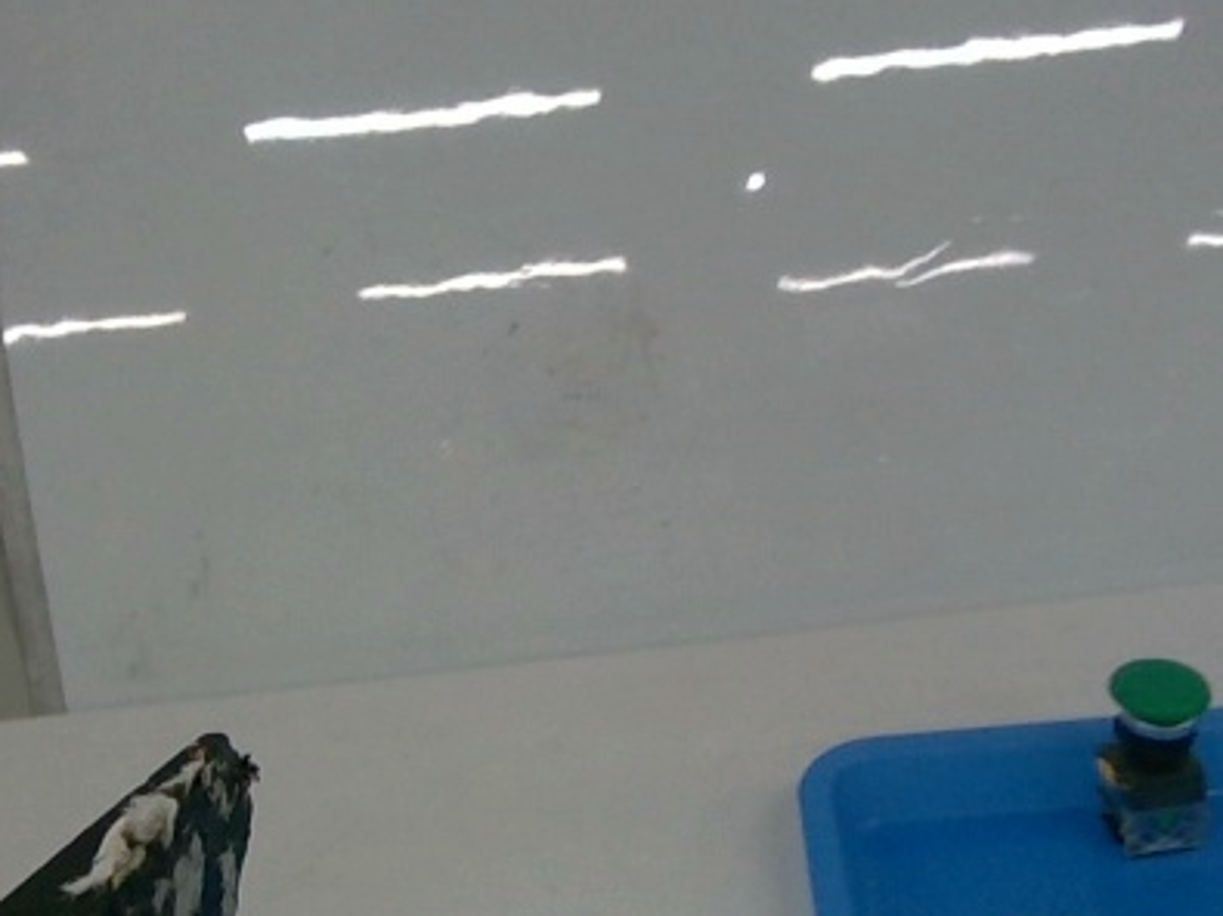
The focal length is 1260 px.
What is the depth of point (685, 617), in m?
0.711
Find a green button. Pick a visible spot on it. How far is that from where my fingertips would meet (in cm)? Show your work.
Where the fingertips would meet: at (777, 767), depth ~ 10.0 cm
Green button: at (1159, 691), depth ~ 48.0 cm
Ahead = object depth - fingertip depth = 48.0 - 10.0 = 38.0 cm
Right of the fingertips ~ 17.9 cm
Down from the fingertips ~ 5.7 cm
Distance = sqrt(ahead**2 + right**2 + down**2) = sqrt(38.0**2 + 17.9**2 + 5.7**2) = 42.4 cm
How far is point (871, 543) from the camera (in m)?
0.708
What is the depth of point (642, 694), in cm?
65.1
